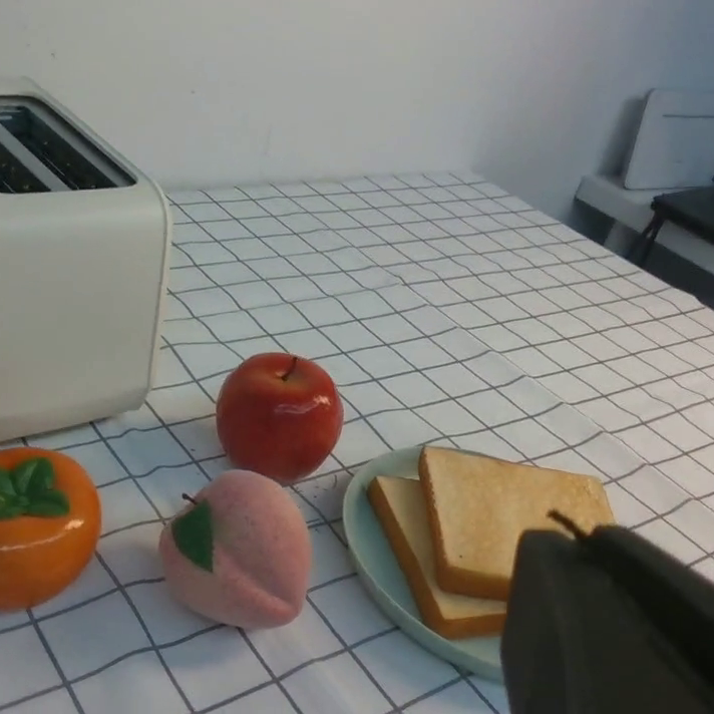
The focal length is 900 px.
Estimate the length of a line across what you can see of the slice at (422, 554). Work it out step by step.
Real size ≈ 12.1 cm
Edges: (371, 481), (479, 636)
Size in pixels = √((479 - 371)² + (636 - 481)²) = 189 px
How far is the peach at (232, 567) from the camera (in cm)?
45.3
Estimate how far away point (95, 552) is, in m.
0.50
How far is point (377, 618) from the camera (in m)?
0.51
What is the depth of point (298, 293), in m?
0.84
